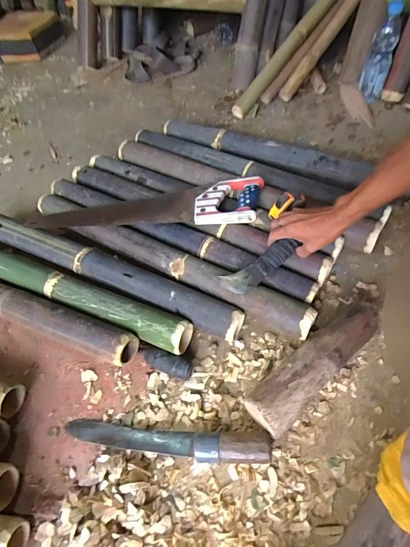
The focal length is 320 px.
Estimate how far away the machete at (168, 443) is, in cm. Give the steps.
Opposite edges: (69, 434), (271, 448)
True size ~ 30.3 cm
Size in pixels = sqrt((271 - 69)**2 + (448 - 434)**2) = 202 px
Distance = focal length * true size / size in pixels = 320 * 30.3 / 202 = 48.0 cm
